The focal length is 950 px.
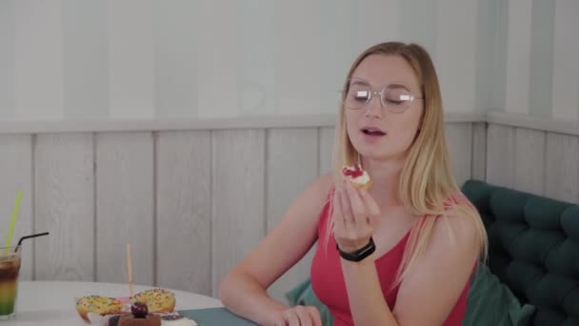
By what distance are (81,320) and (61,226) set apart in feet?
2.50

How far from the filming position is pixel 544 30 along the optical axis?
2850 millimetres

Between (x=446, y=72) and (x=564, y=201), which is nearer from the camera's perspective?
(x=564, y=201)

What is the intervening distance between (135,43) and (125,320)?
3.89ft

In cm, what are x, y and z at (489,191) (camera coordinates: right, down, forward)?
(62, 9, 294)

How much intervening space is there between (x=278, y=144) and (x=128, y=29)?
0.59 meters

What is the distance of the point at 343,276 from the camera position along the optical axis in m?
2.20

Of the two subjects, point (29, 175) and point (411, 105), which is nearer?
point (411, 105)

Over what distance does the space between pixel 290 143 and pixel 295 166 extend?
0.08 m

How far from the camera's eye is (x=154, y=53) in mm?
2855

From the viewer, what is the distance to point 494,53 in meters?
3.21

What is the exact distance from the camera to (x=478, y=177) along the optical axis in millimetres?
3252

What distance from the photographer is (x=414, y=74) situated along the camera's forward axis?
2221 millimetres

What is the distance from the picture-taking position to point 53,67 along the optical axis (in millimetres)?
2760

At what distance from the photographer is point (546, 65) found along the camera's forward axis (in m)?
2.83

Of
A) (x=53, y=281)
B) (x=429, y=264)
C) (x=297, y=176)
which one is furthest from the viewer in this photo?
(x=297, y=176)

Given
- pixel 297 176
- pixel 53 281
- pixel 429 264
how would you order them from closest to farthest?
1. pixel 429 264
2. pixel 53 281
3. pixel 297 176

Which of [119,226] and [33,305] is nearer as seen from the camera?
[33,305]

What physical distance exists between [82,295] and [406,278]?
84 centimetres

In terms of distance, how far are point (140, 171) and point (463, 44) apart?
1167 mm

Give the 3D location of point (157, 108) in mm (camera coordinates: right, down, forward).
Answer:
(-402, -167, 2881)

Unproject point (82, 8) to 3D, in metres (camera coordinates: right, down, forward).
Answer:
(-0.61, -0.45, 2.77)

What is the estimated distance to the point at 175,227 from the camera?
2965mm
